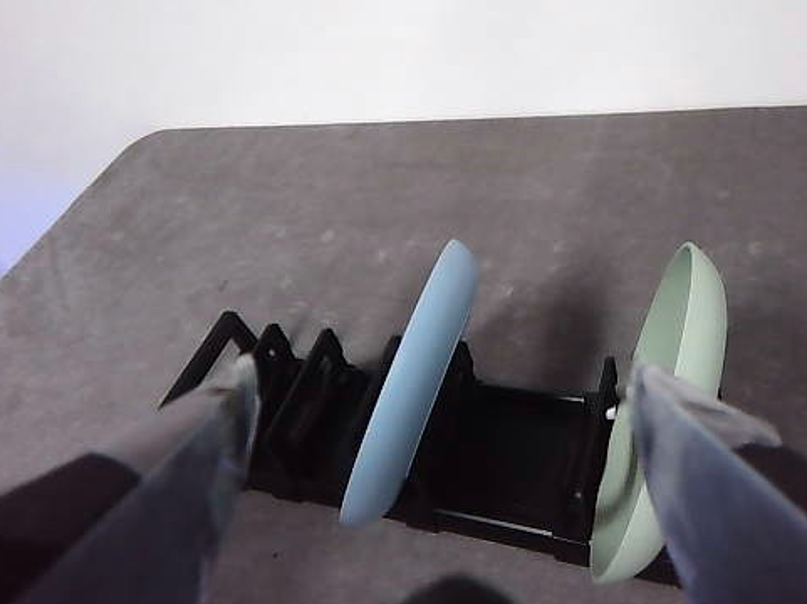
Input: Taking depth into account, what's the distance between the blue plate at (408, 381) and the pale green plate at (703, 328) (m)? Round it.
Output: 0.16
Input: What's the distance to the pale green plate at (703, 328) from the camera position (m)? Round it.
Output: 0.37
